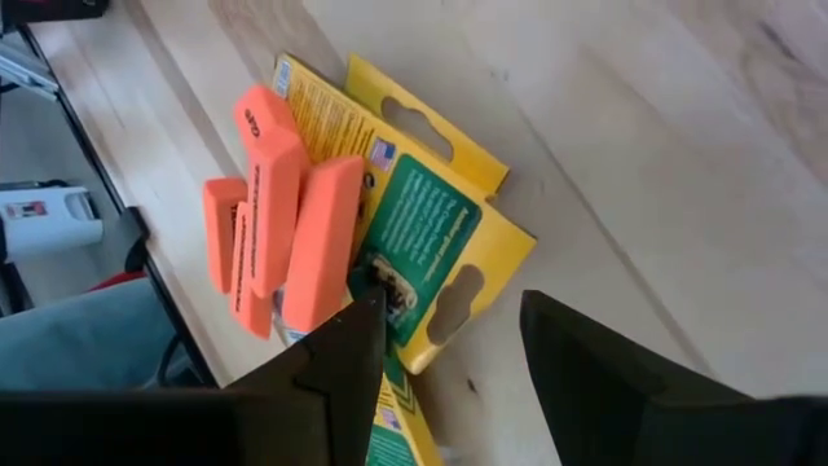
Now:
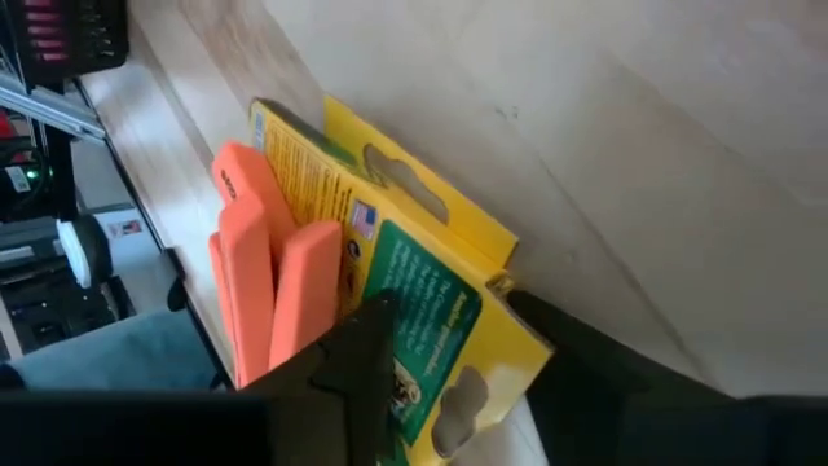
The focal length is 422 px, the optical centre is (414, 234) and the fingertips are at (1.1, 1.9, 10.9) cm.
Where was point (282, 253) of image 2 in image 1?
[309, 179]
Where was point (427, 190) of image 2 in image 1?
[436, 133]
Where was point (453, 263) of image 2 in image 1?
[459, 184]
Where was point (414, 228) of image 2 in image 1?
[428, 159]
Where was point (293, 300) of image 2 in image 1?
[322, 215]
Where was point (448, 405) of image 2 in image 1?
[443, 302]
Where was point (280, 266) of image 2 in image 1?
[305, 190]
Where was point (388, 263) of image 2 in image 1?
[402, 189]
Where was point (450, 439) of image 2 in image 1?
[444, 331]
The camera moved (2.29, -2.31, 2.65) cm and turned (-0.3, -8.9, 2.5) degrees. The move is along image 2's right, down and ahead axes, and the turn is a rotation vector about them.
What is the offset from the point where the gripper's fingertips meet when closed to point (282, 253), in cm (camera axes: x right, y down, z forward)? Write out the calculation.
Match in image 1: (309, 179)
Lens distortion: small
With the camera's turn undone = (309, 179) rotated by (0.3, 8.9, -2.5) degrees = (374, 181)
Parallax in x = 374 - 282 = 92 px
Pixels from centre = 374 - 414 = -40 px
Depth = (focal length * move right - pixels from centre * move ahead) / parallax = (422 * 2.29 - (-40) * 2.65) / 92 = (966.38 - (-106)) / 92 = 1072.38 / 92 = 11.7 cm
Right of the camera = (x - centre x) * depth / focal length = (282 - 414) * 11.7 / 422 = -3.7 cm
Down from the camera = (y - centre y) * depth / focal length = (253 - 234) * 11.7 / 422 = 0.5 cm
From the fingertips = (right, down, depth) - fingertips = (-3.7, 0.5, 11.7) - (1.1, 1.9, 10.9) = (-4.8, -1.4, 0.8) cm
Between the fingers? maybe
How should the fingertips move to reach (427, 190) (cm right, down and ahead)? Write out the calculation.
Match in image 1: (436, 133)
Lens distortion: small
With the camera's turn undone = (436, 133) rotated by (0.3, 8.9, -2.5) degrees = (498, 126)
Parallax in x = 498 - 427 = 71 px
Pixels from centre = 498 - 414 = 84 px
Depth = (focal length * move right - pixels from centre * move ahead) / parallax = (422 * 2.29 - 84 * 2.65) / 71 = (966.38 - 222.6) / 71 = 743.78 / 71 = 10.5 cm
Right of the camera = (x - centre x) * depth / focal length = (427 - 414) * 10.5 / 422 = 0.3 cm
Down from the camera = (y - centre y) * depth / focal length = (190 - 234) * 10.5 / 422 = -1.1 cm
From the fingertips = (right, down, depth) - fingertips = (0.3, -1.1, 10.5) - (1.1, 1.9, 10.9) = (-0.8, -3.0, -0.4) cm
Between the fingers? no
